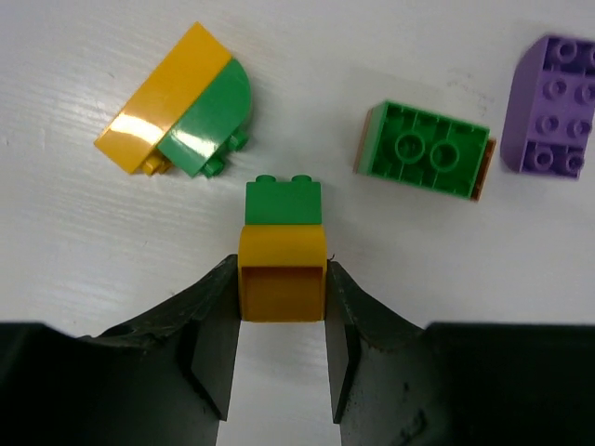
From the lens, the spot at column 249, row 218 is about 143 millimetres away.
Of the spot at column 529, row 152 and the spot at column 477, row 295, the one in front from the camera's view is the spot at column 529, row 152.
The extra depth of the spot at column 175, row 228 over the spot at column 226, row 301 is 68 millimetres.
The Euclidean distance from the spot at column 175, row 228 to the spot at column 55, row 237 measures 59 millimetres.
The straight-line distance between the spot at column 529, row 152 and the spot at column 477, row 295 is 80 millimetres.
